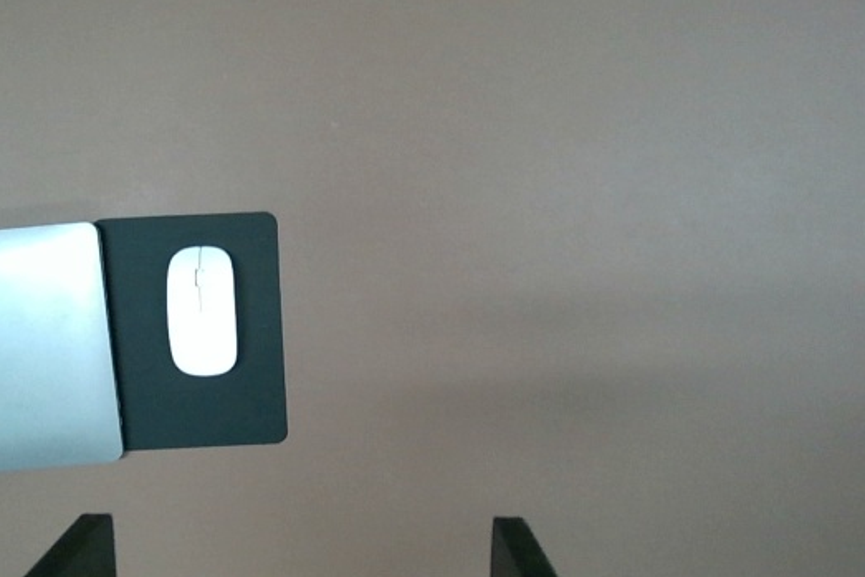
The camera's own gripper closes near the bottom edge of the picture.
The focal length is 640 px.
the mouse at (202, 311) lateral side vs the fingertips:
left
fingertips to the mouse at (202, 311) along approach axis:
40.2 centimetres
